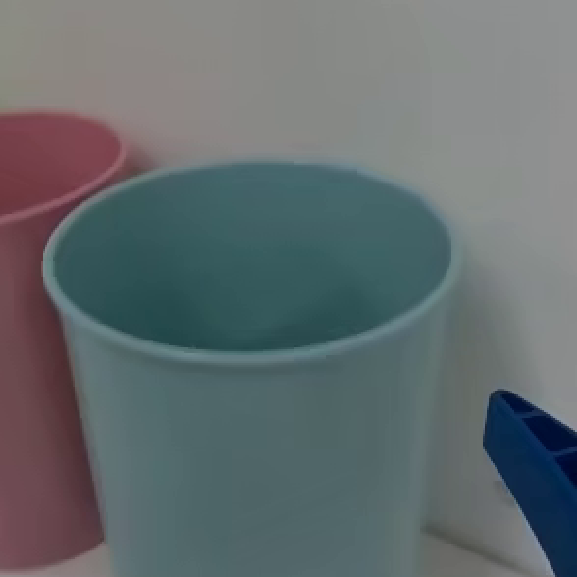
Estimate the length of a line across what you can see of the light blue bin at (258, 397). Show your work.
Actual size ≈ 13.7 cm
Edges: (99, 489), (430, 414)
Size in the image = √((430 − 99)² + (489 − 414)²) = 339 px
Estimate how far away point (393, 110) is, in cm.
36.4
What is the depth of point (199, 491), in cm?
27.5
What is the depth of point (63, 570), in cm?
43.1
